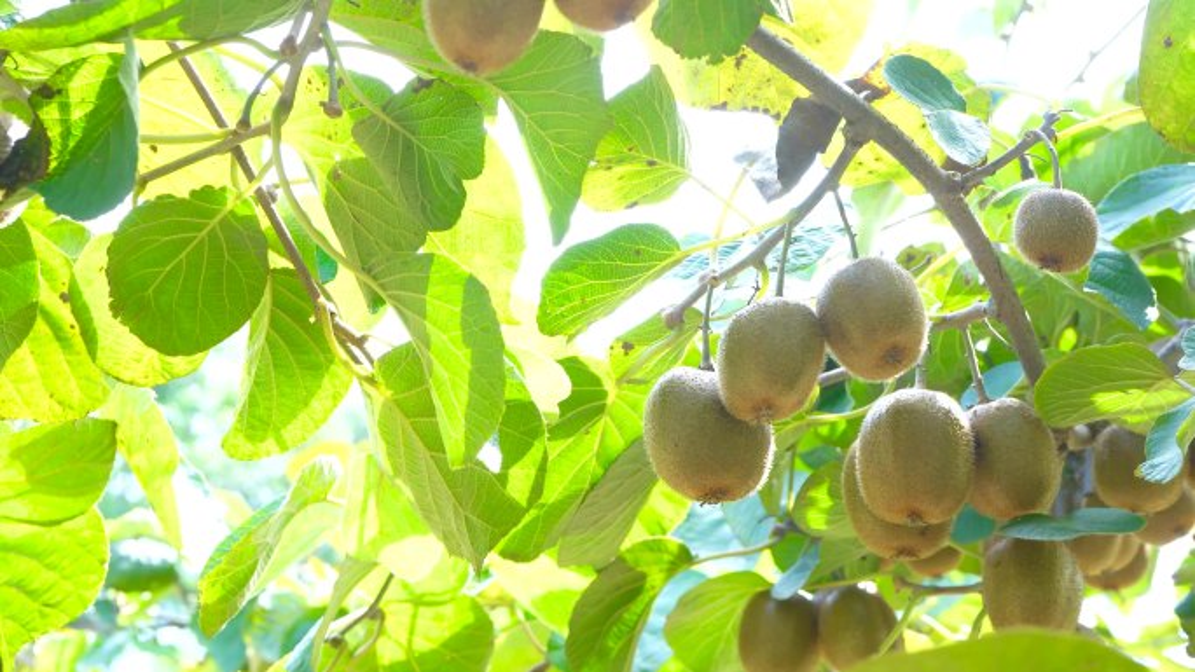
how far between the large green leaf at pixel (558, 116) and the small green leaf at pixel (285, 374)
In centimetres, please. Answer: 19.7
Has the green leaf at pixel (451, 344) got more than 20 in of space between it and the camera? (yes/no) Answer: Yes.
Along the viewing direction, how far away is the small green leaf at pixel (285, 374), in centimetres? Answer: 103.2
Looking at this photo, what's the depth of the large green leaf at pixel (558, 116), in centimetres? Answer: 94.4
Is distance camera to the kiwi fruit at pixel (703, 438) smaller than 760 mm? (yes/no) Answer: No.
